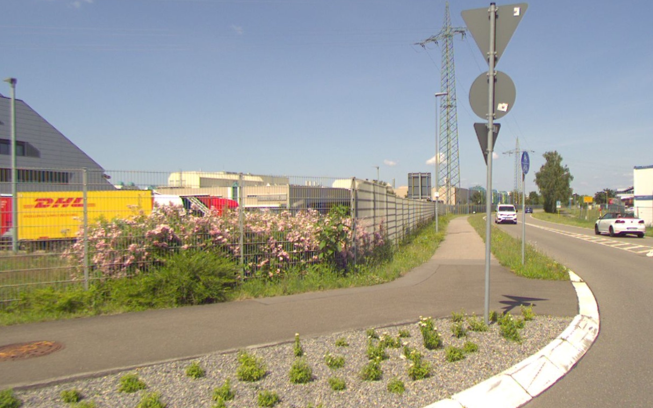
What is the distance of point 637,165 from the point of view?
1887 inches

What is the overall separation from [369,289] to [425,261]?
605 cm

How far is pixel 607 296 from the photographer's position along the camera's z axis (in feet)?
28.8

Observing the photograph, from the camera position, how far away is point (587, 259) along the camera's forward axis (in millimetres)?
15607

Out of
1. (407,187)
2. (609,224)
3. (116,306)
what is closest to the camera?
(116,306)

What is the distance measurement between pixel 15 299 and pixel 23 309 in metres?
0.35

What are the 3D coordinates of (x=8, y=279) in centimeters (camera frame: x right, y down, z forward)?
(-463, 107, 817)

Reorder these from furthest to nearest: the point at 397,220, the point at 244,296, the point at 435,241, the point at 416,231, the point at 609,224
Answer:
the point at 609,224 > the point at 416,231 > the point at 435,241 > the point at 397,220 > the point at 244,296

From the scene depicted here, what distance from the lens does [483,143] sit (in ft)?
21.4

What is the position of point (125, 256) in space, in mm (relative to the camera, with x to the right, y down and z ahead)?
(-3233, 830, 8909)

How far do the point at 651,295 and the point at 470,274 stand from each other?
384cm

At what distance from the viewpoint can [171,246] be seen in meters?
9.11

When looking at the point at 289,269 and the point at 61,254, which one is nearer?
the point at 61,254

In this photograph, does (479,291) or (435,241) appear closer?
(479,291)

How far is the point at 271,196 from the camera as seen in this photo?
10.00 meters

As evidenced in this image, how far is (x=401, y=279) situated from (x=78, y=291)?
589cm

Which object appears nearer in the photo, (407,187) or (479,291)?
(479,291)

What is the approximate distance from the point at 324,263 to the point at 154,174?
3.51 meters

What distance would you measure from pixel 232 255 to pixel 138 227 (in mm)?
1636

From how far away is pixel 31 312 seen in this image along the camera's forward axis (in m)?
7.44

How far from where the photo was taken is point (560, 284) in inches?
402

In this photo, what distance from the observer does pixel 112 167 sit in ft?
28.3

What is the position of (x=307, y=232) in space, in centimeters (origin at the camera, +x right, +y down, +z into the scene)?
(-35, 55, 1067)
